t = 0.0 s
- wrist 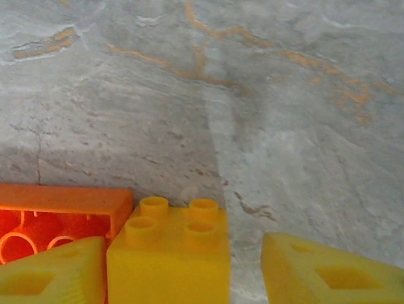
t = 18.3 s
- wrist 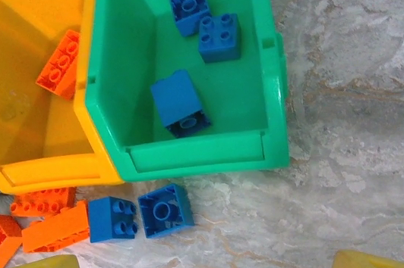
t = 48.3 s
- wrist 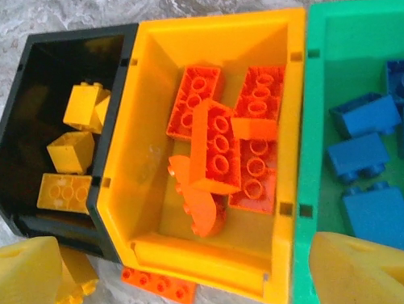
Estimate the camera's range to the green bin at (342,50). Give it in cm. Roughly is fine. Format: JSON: {"estimate_cm": 21}
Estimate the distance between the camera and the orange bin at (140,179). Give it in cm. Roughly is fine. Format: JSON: {"estimate_cm": 23}
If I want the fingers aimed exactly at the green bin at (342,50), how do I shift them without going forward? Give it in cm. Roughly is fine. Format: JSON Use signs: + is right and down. {"right_cm": 11, "down_cm": -3}
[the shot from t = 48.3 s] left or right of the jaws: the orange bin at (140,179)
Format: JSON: {"estimate": "left"}
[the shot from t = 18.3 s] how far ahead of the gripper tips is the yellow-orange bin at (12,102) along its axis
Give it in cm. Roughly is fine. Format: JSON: {"estimate_cm": 19}
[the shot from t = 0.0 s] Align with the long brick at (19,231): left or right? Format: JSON {"estimate": "left"}
